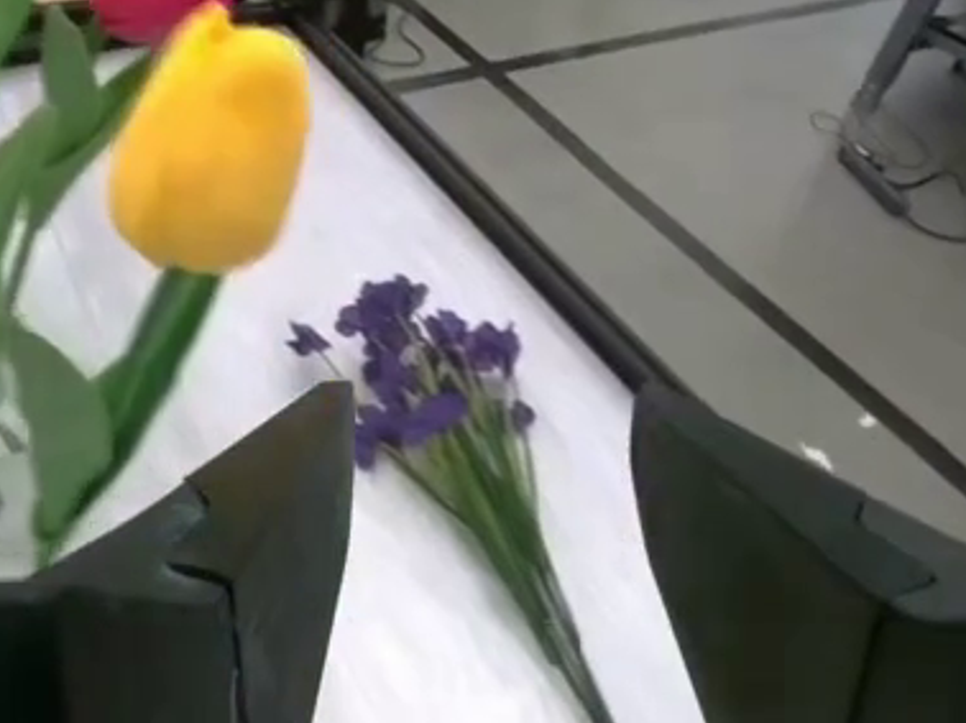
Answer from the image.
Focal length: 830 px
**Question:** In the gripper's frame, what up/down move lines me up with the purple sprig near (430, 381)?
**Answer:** You'd move 0.158 metres down.

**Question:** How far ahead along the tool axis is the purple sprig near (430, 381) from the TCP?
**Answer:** About 0.302 metres, forward only.

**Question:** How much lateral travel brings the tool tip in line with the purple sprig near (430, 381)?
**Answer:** Close to 0.006 metres to the left.

